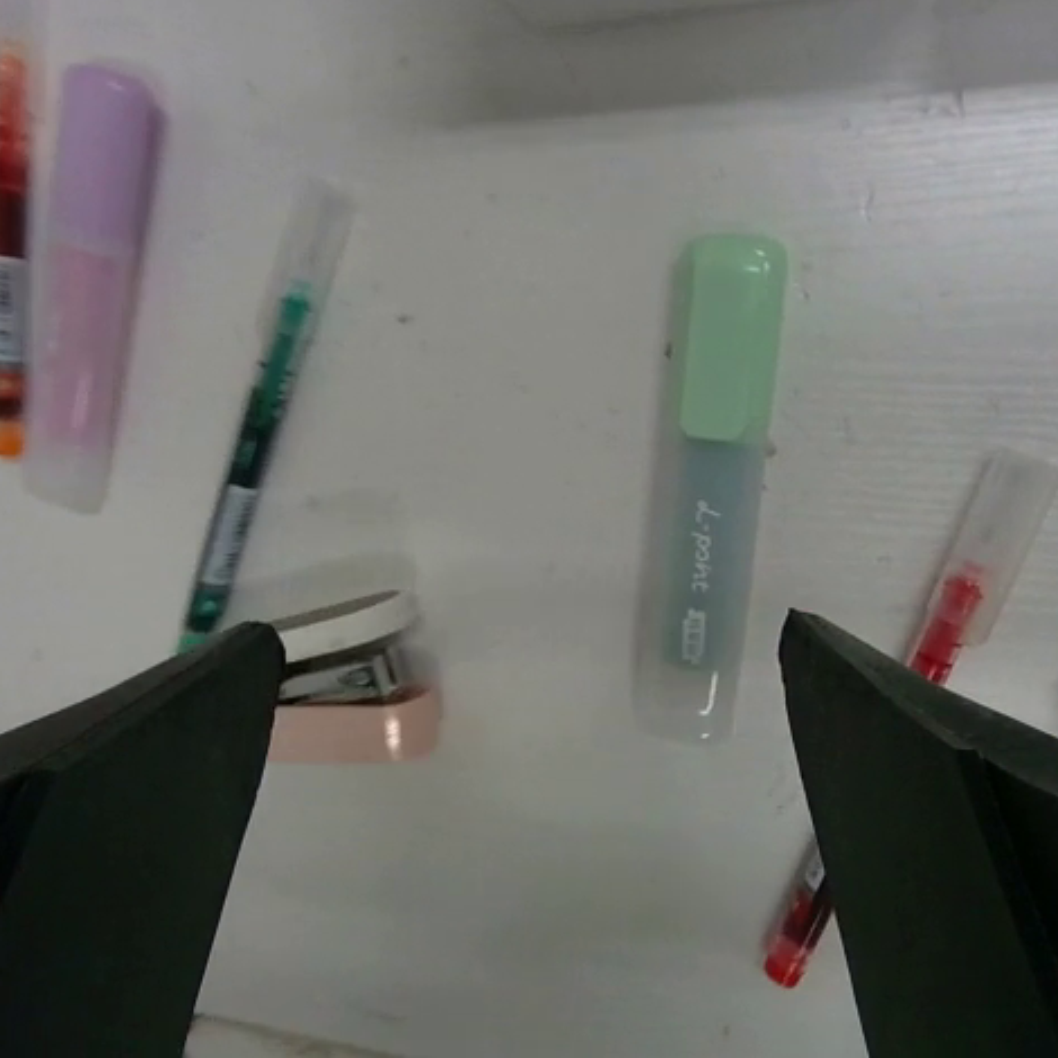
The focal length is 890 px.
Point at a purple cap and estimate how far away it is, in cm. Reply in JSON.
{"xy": [109, 106], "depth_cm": 22.9}
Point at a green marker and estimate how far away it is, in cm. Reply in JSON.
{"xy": [732, 275], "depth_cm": 19.2}
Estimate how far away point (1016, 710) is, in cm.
20.3
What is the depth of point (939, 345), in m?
0.196
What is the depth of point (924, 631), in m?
0.203
